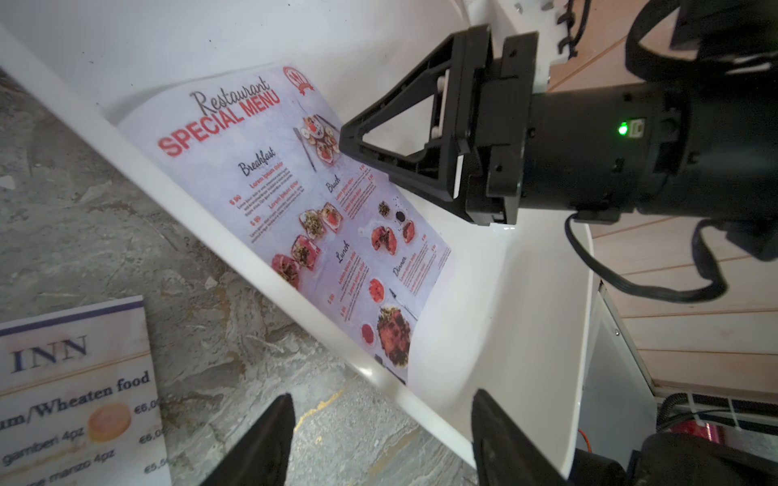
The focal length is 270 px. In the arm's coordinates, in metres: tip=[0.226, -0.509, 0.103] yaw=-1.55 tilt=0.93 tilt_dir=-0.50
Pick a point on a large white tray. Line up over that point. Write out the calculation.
Large white tray: at (211, 218)
Where the gripper would land: (303, 376)
Error right in the picture: about -0.060 m
Error up in the picture: about 0.056 m
Picture right, in the arm's axes = (cos(yaw), sin(yaw)) = (cos(-1.55), sin(-1.55)) = (0.021, -1.000)
Picture up, in the arm's axes = (-sin(yaw), cos(yaw)) = (1.000, 0.021)
Move = error right * picture right + error up * picture up = -0.060 * (0.021, -1.000) + 0.056 * (1.000, 0.021) = (0.055, 0.061) m
New position = tip + move = (0.226, -0.509) + (0.055, 0.061) = (0.281, -0.448) m
Length of the move = sqrt(0.055^2 + 0.061^2) = 0.082 m
Lined up to begin with (within 0.02 m)? 0.082 >= 0.02, so no
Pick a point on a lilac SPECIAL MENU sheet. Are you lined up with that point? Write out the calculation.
Lilac SPECIAL MENU sheet: at (294, 218)
Where the gripper would land: (303, 376)
Error right in the picture: about -0.016 m
Error up in the picture: about 0.089 m
Picture right, in the arm's axes = (cos(yaw), sin(yaw)) = (cos(-1.55), sin(-1.55)) = (0.021, -1.000)
Picture up, in the arm's axes = (-sin(yaw), cos(yaw)) = (1.000, 0.021)
Move = error right * picture right + error up * picture up = -0.016 * (0.021, -1.000) + 0.089 * (1.000, 0.021) = (0.089, 0.018) m
New position = tip + move = (0.226, -0.509) + (0.089, 0.018) = (0.315, -0.491) m
Length of the move = sqrt(0.089^2 + 0.018^2) = 0.091 m
Lined up (within 0.02 m)? 0.091 >= 0.02, so no
